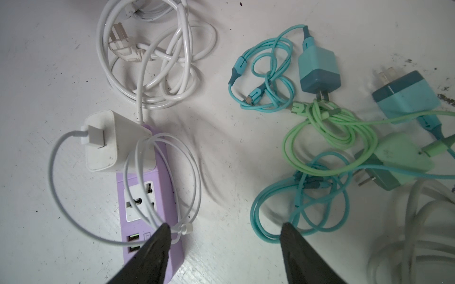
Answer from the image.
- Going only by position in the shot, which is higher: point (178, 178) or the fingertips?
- In the shot, point (178, 178) appears higher than the fingertips.
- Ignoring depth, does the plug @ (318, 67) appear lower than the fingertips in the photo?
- No.
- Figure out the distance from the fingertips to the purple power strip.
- The purple power strip lies roughly 12.5 centimetres from the fingertips.
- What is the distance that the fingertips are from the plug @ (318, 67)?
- Measured at the fingertips, my distance to the plug @ (318, 67) is 18.5 centimetres.
